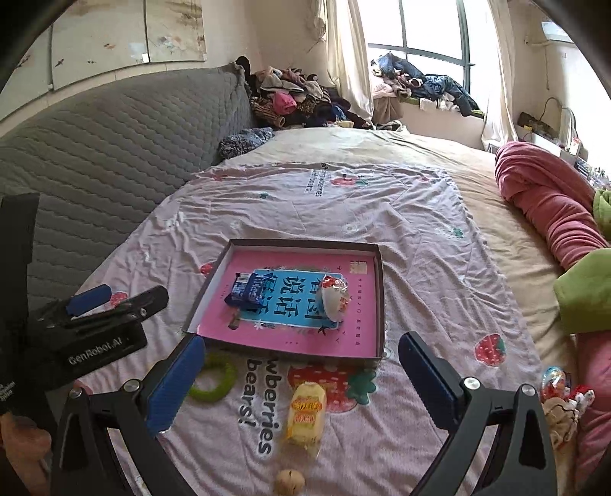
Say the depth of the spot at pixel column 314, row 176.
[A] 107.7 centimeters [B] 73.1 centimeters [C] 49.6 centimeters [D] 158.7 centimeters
B
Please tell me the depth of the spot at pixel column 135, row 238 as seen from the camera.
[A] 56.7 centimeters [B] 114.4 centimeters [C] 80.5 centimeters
A
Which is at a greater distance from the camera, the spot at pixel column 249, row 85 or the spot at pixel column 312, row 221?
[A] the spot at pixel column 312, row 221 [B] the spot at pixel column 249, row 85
B
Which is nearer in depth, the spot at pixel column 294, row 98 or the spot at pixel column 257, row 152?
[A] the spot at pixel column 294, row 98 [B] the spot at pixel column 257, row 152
B
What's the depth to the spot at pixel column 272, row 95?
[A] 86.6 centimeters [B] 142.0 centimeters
B
